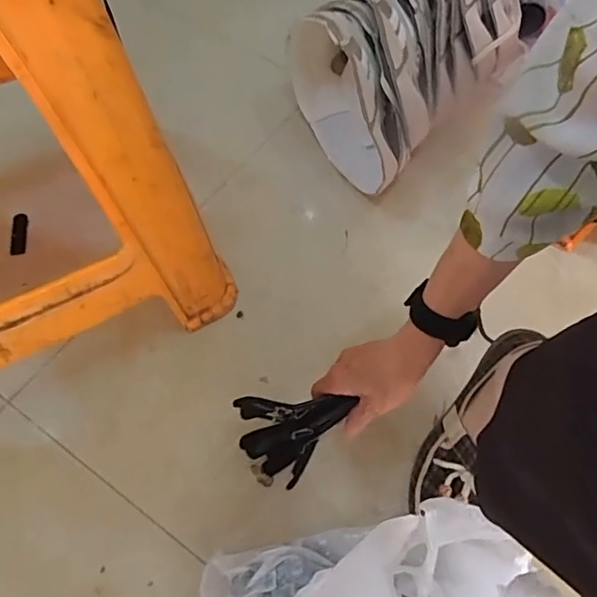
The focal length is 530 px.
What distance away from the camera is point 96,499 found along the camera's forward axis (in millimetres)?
542

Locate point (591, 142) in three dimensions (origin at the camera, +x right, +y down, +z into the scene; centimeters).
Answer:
(15.9, -8.5, 28.0)

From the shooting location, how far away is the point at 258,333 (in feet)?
2.05

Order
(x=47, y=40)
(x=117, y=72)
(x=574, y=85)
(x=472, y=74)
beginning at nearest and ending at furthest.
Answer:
(x=574, y=85) < (x=47, y=40) < (x=117, y=72) < (x=472, y=74)

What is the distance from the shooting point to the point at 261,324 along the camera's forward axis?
0.63 meters

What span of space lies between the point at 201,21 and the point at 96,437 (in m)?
0.79

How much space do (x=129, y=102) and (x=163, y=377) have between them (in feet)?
1.02

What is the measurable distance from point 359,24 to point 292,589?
64.3cm

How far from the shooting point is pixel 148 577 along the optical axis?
515 millimetres

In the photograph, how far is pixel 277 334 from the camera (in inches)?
24.61

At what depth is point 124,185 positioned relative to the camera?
42.6cm

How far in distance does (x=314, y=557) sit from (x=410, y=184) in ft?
1.58

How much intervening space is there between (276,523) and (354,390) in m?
0.15

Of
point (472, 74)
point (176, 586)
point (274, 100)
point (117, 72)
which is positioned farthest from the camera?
point (274, 100)

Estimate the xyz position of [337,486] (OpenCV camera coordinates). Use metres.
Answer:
(0.040, 0.188, 0.545)

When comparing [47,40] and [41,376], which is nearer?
[47,40]

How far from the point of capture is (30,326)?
481 millimetres

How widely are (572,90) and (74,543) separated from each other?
1.823 feet

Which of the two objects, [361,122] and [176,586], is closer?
[176,586]

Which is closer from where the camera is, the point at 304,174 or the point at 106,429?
the point at 106,429

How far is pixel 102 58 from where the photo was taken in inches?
13.55

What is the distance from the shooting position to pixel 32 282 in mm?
668

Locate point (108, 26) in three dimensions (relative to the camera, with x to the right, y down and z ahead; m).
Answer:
(-0.123, -0.176, 0.341)
